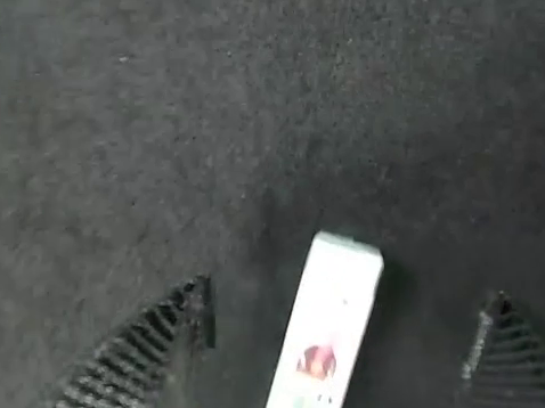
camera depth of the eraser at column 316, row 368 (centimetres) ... 13.0
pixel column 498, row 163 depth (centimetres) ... 13.0
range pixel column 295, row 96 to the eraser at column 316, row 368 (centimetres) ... 7.1
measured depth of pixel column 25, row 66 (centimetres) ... 14.9
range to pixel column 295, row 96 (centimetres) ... 13.5
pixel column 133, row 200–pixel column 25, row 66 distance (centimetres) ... 5.0
